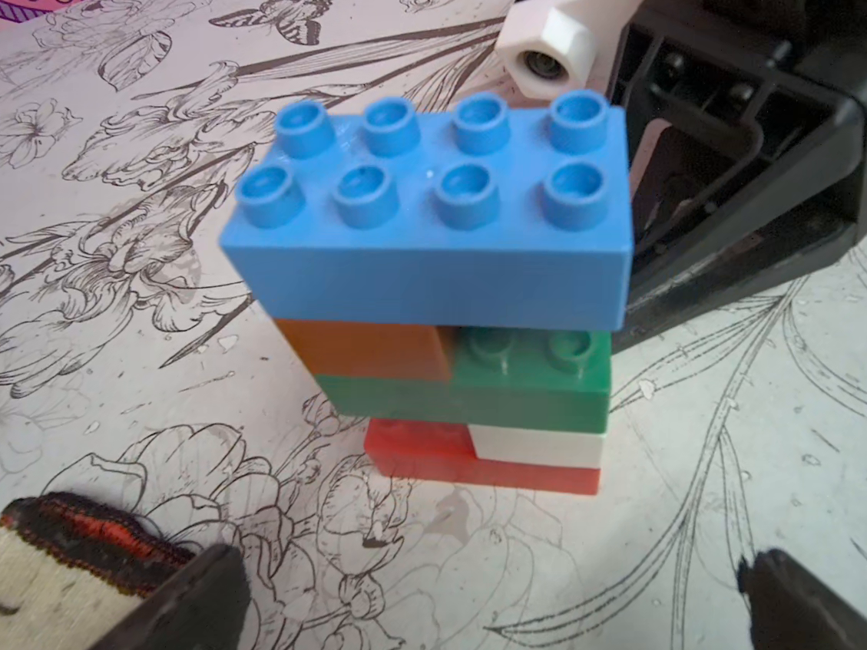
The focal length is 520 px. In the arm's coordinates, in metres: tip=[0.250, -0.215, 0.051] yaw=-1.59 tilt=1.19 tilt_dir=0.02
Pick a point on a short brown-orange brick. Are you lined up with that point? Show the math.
Short brown-orange brick: pixel (365, 348)
Going straight down, the gripper lands at: (517, 628)
Offset right in the picture ≈ -0.024 m
Offset up in the picture ≈ 0.032 m
Picture right, in the arm's axes = (cos(yaw), sin(yaw)) = (cos(-1.59), sin(-1.59)) = (-0.019, -1.000)
Picture up, in the arm's axes = (-sin(yaw), cos(yaw)) = (1.000, -0.019)
Move = offset right × picture right + offset up × picture up = -0.024 × (-0.019, -1.000) + 0.032 × (1.000, -0.019) = (0.032, 0.023) m
Goal = tip + move = (0.250, -0.215) + (0.032, 0.023) = (0.282, -0.192) m
Distance to move = √(0.032² + 0.023²) = 0.039 m
Lined up (within 0.02 m)? 0.039 ≥ 0.02, so no
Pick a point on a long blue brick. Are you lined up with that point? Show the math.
Long blue brick: pixel (433, 248)
Going straight down, the gripper lands at: (517, 628)
Offset right in the picture ≈ -0.005 m
Offset up in the picture ≈ 0.029 m
Picture right, in the arm's axes = (cos(yaw), sin(yaw)) = (cos(-1.59), sin(-1.59)) = (-0.019, -1.000)
Picture up, in the arm's axes = (-sin(yaw), cos(yaw)) = (1.000, -0.019)
Move = offset right × picture right + offset up × picture up = -0.005 × (-0.019, -1.000) + 0.029 × (1.000, -0.019) = (0.029, 0.004) m
Goal = tip + move = (0.250, -0.215) + (0.029, 0.004) = (0.279, -0.211) m
Distance to move = √(0.029² + 0.004²) = 0.029 m
Lined up (within 0.02 m)? 0.029 ≥ 0.02, so no
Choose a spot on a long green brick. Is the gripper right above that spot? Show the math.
Long green brick: pixel (503, 390)
Going straight down, the gripper lands at: (517, 628)
Offset right in the picture ≈ 0.002 m
Offset up in the picture ≈ 0.030 m
Picture right, in the arm's axes = (cos(yaw), sin(yaw)) = (cos(-1.59), sin(-1.59)) = (-0.019, -1.000)
Picture up, in the arm's axes = (-sin(yaw), cos(yaw)) = (1.000, -0.019)
Move = offset right × picture right + offset up × picture up = 0.002 × (-0.019, -1.000) + 0.030 × (1.000, -0.019) = (0.030, -0.003) m
Goal = tip + move = (0.250, -0.215) + (0.030, -0.003) = (0.280, -0.218) m
Distance to move = √(0.030² + (-0.003)²) = 0.030 m
Lined up (within 0.02 m)? 0.030 ≥ 0.02, so no
